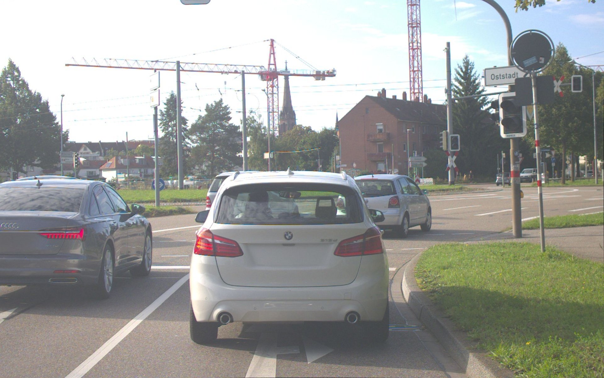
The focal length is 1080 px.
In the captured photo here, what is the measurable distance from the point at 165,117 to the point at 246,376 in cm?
3064

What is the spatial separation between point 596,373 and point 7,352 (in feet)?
16.5

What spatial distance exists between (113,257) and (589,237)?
41.5 feet

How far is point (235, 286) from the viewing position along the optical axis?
29.3 ft

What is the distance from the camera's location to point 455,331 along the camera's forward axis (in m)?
9.61

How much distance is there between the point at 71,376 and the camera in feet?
26.9

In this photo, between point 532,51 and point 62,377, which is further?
point 532,51

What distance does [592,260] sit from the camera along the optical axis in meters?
16.2

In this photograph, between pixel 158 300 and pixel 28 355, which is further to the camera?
pixel 158 300

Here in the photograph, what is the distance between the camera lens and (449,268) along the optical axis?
14751 millimetres

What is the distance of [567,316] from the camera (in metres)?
9.94

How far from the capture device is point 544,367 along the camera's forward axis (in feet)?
24.5

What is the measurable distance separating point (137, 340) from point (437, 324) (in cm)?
300

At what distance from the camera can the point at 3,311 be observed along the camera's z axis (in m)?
12.0

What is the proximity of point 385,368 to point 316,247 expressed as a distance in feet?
3.70

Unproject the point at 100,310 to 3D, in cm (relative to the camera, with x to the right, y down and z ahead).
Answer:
(-224, 140, 1215)

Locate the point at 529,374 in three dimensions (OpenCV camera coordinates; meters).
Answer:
(1.54, 1.26, 7.23)

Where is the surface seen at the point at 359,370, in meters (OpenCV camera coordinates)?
(0.47, 1.47, 8.57)

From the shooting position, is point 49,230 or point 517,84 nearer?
point 49,230

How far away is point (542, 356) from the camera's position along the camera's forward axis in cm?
774

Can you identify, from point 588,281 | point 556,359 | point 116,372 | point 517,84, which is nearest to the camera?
point 556,359

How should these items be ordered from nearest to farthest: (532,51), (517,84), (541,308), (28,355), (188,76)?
(28,355), (541,308), (532,51), (517,84), (188,76)

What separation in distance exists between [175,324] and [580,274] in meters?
5.38
